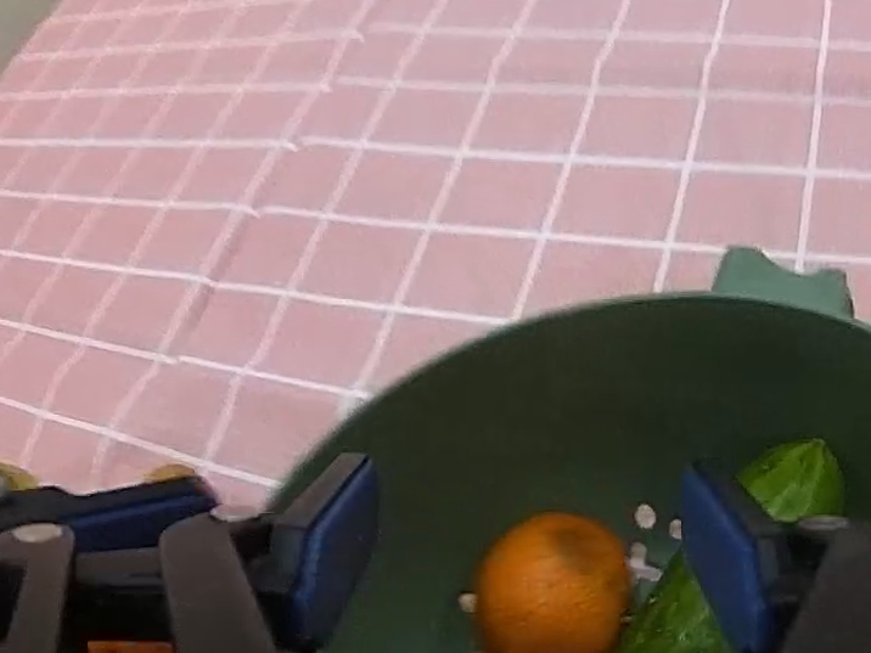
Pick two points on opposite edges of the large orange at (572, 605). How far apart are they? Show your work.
True size ≈ 3.7 cm
Endpoints: (476, 605), (627, 605)
Apparent size = 627 - 476 = 151 px
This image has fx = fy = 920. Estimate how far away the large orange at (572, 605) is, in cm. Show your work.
Depth = focal length × true size / apparent size = 920 × 3.7 / 151 = 22.5 cm
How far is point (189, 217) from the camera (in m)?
0.390
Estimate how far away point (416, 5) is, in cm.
44.6
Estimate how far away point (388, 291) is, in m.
0.336
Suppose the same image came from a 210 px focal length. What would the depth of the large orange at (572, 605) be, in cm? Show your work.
Depth = focal length × true size / apparent size = 210 × 3.7 / 151 = 5.1 cm
